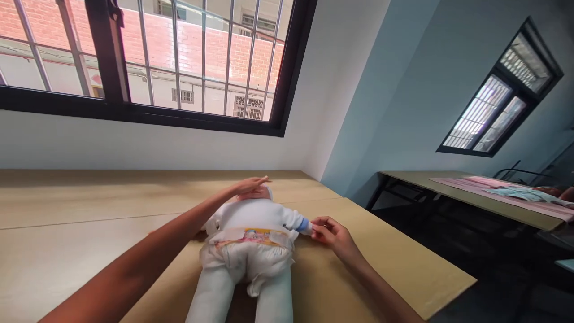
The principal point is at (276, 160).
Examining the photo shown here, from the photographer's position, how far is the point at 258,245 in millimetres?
253

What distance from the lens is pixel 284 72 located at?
72.5 cm

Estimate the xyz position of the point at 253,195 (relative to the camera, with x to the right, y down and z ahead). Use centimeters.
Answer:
(-6.8, 13.6, 42.8)

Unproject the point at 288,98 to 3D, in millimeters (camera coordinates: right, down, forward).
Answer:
(61, -438, 788)

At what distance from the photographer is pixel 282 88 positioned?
2.500 feet

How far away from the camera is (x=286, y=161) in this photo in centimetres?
92.4

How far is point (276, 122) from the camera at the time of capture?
32.25 inches

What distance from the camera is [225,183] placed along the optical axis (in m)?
0.721

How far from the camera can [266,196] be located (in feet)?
1.492

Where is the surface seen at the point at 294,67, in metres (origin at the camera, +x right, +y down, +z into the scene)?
(0.087, -0.606, 0.722)

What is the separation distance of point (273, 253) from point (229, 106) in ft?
19.651

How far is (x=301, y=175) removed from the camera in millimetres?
919

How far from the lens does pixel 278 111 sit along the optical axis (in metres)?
0.804
